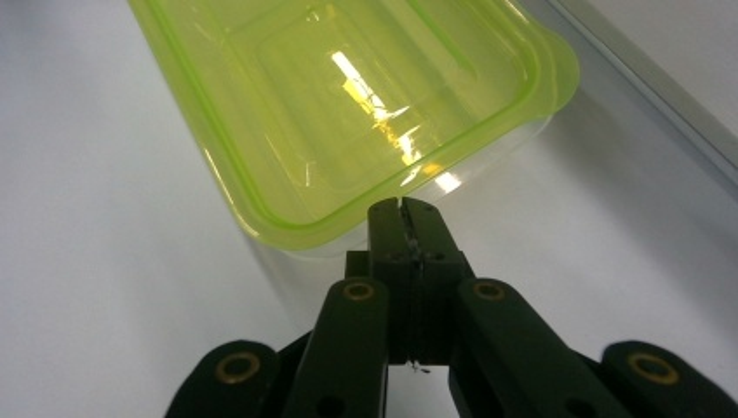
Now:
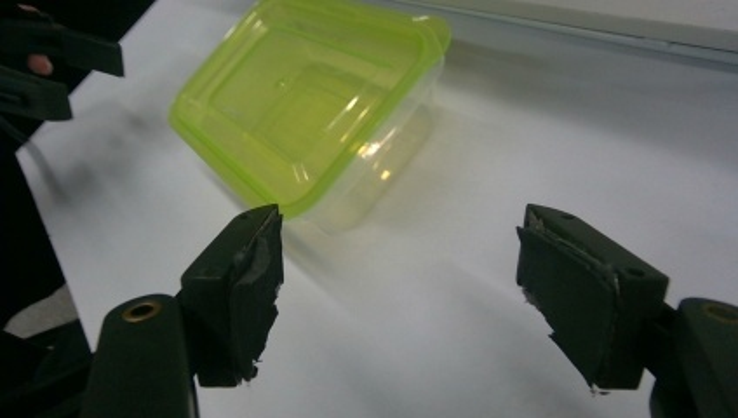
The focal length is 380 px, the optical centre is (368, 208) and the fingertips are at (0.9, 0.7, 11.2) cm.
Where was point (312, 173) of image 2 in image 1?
[332, 184]
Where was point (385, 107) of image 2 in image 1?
[465, 140]
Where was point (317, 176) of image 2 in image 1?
[340, 197]
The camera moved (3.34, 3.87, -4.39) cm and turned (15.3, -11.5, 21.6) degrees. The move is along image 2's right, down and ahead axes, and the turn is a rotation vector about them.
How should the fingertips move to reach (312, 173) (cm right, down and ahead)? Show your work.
Same point in image 1: (332, 184)
Lens distortion: small
Corrected for the turn = (332, 184) rotated by (-15.3, 11.5, -21.6) degrees = (420, 285)
Disparity in y = 285 − 173 = 112 px
Pixels from centre = 285 − 208 = 77 px
Depth = (focal length × move down − pixels from centre × move ahead) ÷ disparity = (380 × 3.87 − 77 × (-4.39)) ÷ 112 = (1470.6 − (-338.03)) ÷ 112 = 1808.63 ÷ 112 = 16.1 cm
Right of the camera = (x − centre x) × depth ÷ focal length = (312 − 368) × 16.1 ÷ 380 = -2.4 cm
Down from the camera = (y − centre y) × depth ÷ focal length = (173 − 208) × 16.1 ÷ 380 = -1.5 cm
Offset = (right, down, depth) − fingertips = (-2.4, -1.5, 16.1) − (0.9, 0.7, 11.2) = (-3.3, -2.2, 4.9) cm
Between the fingers? no
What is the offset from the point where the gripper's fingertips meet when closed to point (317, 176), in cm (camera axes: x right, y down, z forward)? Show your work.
Same point in image 1: (340, 197)
Lens distortion: small
Corrected for the turn = (340, 197) rotated by (-15.3, 11.5, -21.6) degrees = (433, 295)
Disparity in y = 295 − 176 = 119 px
Pixels from centre = 295 − 208 = 87 px
Depth = (focal length × move down − pixels from centre × move ahead) ÷ disparity = (380 × 3.87 − 87 × (-4.39)) ÷ 119 = (1470.6 − (-381.93)) ÷ 119 = 1852.53 ÷ 119 = 15.6 cm
Right of the camera = (x − centre x) × depth ÷ focal length = (317 − 368) × 15.6 ÷ 380 = -2.1 cm
Down from the camera = (y − centre y) × depth ÷ focal length = (176 − 208) × 15.6 ÷ 380 = -1.3 cm
Offset = (right, down, depth) − fingertips = (-2.1, -1.3, 15.6) − (0.9, 0.7, 11.2) = (-3.0, -2.0, 4.4) cm
Between the fingers? no
